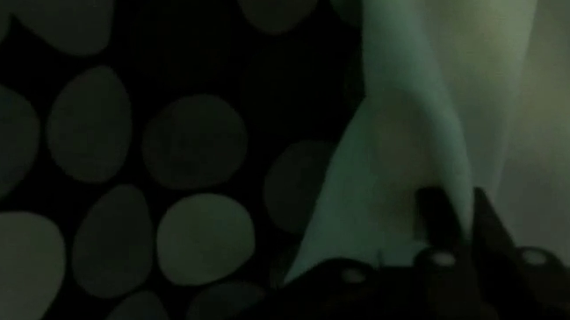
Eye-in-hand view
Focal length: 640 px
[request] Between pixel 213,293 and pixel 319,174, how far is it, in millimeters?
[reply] 46 millimeters
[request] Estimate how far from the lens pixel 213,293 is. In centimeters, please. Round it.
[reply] 18 centimeters
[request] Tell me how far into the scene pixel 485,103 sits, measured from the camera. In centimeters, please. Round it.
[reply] 17 centimeters
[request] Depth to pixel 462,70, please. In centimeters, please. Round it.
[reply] 17 centimeters
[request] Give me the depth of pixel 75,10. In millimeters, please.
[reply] 148 millimeters
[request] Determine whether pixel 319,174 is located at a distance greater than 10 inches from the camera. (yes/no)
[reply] no
